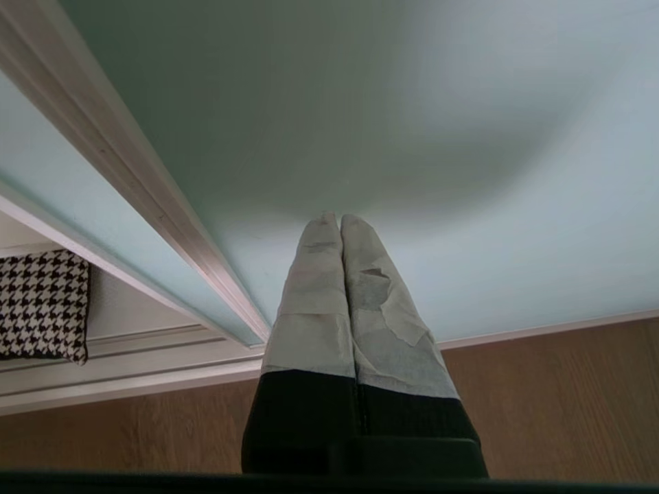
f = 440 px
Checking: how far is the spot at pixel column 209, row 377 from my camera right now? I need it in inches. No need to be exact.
29
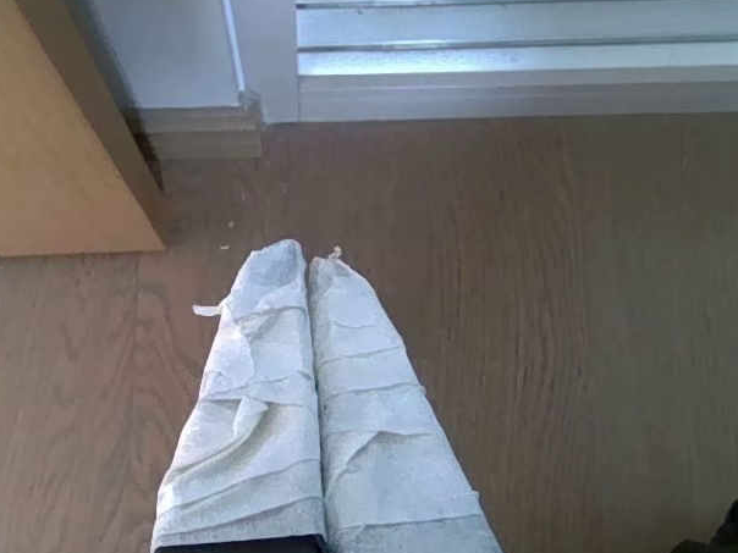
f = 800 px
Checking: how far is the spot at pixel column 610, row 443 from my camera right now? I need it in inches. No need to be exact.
27
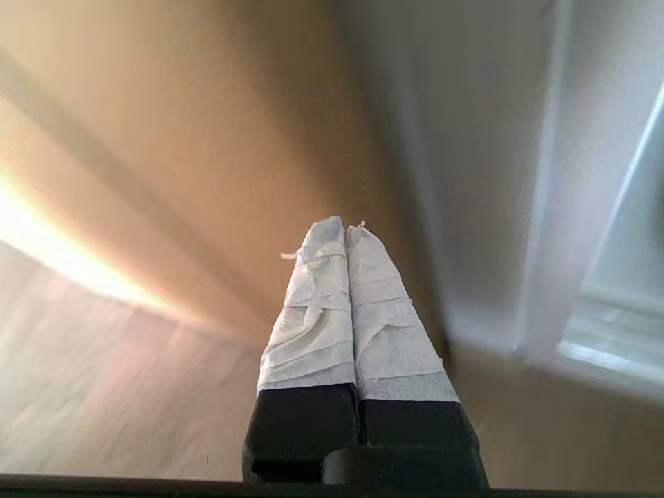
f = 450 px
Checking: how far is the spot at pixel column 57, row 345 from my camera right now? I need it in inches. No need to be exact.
39
